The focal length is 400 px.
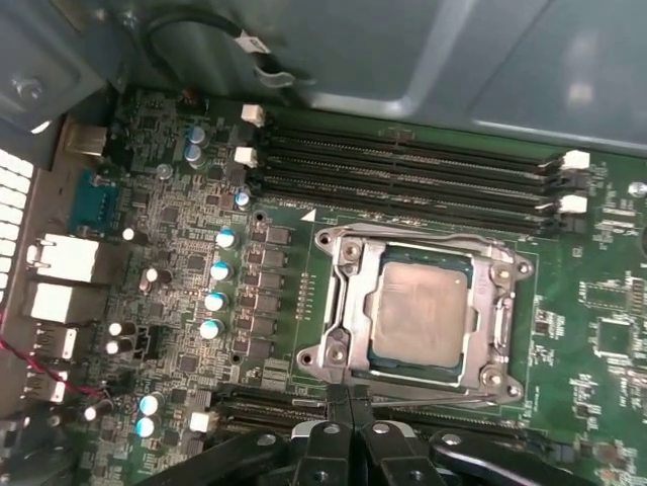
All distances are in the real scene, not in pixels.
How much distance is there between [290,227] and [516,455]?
0.416ft

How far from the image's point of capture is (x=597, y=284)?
0.186 metres

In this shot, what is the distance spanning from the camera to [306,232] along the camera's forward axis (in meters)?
0.190

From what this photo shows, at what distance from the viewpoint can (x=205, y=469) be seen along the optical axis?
3.57 inches

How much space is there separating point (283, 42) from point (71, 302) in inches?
5.25

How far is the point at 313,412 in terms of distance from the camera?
0.175 m

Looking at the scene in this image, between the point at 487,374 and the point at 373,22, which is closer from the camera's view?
the point at 373,22

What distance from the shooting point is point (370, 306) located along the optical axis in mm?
179

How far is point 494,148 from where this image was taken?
193 mm

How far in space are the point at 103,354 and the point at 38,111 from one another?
10.5 cm

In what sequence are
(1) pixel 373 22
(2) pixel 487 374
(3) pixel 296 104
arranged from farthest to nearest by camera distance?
(3) pixel 296 104
(2) pixel 487 374
(1) pixel 373 22

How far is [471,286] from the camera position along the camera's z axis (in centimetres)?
18.0

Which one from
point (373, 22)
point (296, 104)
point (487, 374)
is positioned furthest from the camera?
point (296, 104)

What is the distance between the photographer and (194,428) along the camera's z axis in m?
0.161

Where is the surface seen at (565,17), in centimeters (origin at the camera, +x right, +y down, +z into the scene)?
(7.4, -6.9, 11.9)

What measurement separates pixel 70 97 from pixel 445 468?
0.559ft

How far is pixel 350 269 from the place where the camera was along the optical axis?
0.184m

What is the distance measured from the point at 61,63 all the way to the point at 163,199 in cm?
7.3

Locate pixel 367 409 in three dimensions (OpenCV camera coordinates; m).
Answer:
(0.015, 0.052, 0.130)

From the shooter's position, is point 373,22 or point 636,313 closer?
point 373,22

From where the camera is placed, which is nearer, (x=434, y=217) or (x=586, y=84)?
(x=586, y=84)

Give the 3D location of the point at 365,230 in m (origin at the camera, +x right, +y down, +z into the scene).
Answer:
(0.021, -0.008, 0.188)
